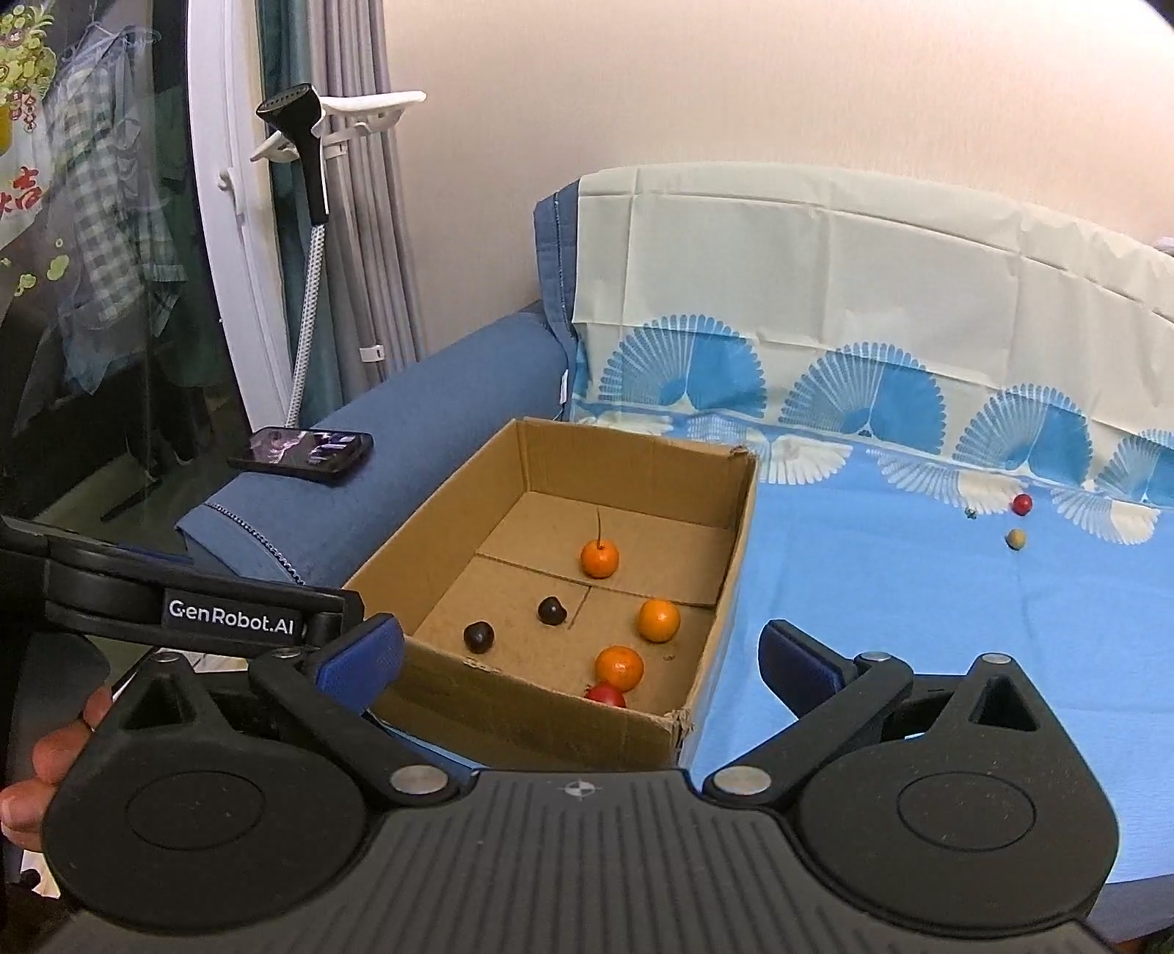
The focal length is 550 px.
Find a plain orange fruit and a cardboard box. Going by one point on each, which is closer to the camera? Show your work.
Plain orange fruit: pixel (617, 667), depth ≈ 41.9 cm
Cardboard box: pixel (495, 544), depth ≈ 60.2 cm
Comparison: 41.9 < 60.2
Answer: plain orange fruit
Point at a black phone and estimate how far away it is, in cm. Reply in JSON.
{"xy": [312, 455], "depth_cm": 49.8}
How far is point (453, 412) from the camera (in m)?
0.646
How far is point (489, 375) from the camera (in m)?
0.734
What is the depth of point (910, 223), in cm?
63.6
